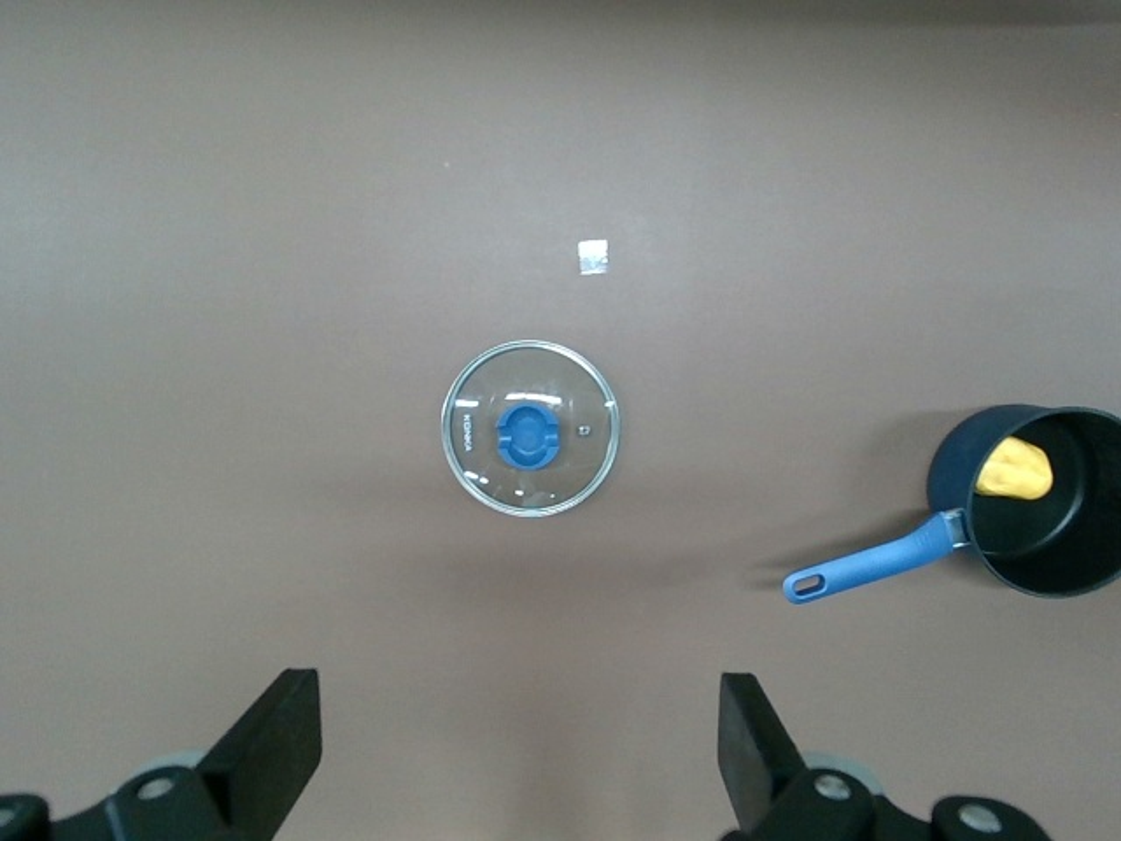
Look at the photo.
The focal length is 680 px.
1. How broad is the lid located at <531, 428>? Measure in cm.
16.9 centimetres.
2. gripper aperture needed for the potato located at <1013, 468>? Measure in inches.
2.6 inches.
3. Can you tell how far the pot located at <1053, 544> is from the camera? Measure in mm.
661 millimetres.
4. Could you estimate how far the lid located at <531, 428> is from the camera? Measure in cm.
62.1 centimetres.
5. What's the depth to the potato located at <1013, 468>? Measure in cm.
62.3 centimetres.
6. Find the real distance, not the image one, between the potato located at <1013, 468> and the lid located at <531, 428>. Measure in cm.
44.7 centimetres.
